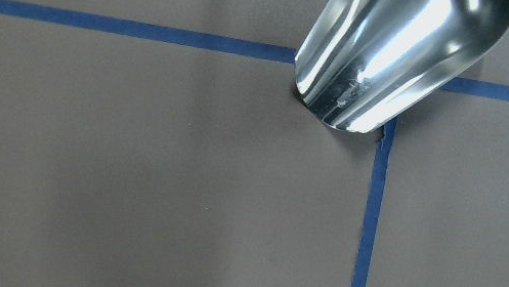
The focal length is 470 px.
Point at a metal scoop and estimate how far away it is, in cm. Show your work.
Position in the image: (411, 37)
Endpoints: (298, 49), (489, 49)
Span in pixels = 489 - 298 = 191 px
True span ~ 11.6 cm
Depth = focal length * true span / span in pixels = 470 * 11.6 / 191 = 28.5 cm
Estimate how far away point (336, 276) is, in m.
0.330
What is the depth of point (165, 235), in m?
0.329
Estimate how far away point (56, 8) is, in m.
0.318
